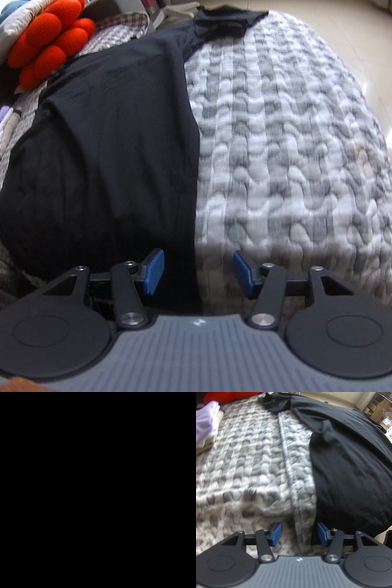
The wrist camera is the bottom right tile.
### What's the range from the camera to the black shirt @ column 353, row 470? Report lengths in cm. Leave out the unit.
19

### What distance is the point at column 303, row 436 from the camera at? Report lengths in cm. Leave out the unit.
22

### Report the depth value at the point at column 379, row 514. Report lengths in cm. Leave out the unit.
18

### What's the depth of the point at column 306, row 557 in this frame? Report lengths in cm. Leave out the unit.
6

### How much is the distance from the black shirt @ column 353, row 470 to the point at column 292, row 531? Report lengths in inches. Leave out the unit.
6

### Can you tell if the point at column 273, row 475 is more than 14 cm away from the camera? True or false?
True

